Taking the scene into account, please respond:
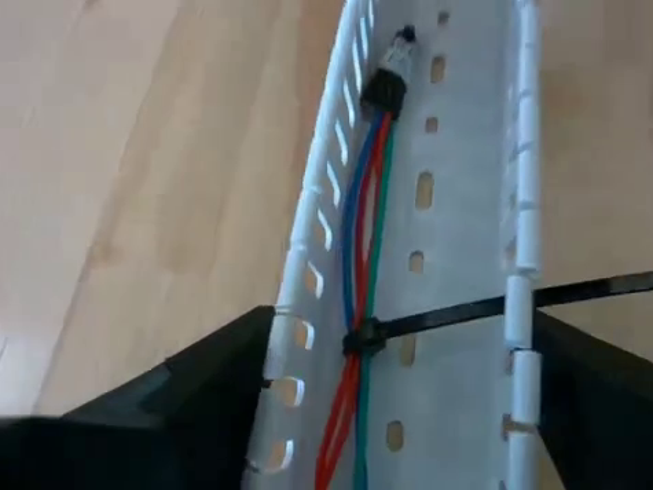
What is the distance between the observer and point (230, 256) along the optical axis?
0.157m

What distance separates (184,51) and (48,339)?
124mm

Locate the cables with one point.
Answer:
[356, 230]

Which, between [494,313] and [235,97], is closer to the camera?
[494,313]

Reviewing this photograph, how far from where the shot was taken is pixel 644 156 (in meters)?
0.146

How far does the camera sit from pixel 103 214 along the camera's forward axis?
17.0 cm

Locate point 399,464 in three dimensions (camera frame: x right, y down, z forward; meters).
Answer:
(0.020, 0.059, 0.118)

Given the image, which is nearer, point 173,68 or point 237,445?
point 237,445

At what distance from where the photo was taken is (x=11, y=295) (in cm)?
16.5

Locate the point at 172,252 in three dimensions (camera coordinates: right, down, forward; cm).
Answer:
(-5.4, 0.3, 16.1)

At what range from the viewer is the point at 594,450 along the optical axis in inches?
2.82

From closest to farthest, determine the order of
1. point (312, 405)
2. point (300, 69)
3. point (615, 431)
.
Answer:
point (615, 431) → point (312, 405) → point (300, 69)

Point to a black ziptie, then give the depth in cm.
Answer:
(356, 339), 12.5 cm

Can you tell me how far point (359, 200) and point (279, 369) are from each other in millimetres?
61

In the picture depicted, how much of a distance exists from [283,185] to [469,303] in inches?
3.02

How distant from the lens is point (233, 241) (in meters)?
0.159

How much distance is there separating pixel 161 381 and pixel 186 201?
0.108m

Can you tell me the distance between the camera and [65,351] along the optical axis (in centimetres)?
15.5

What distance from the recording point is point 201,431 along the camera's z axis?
0.220 feet
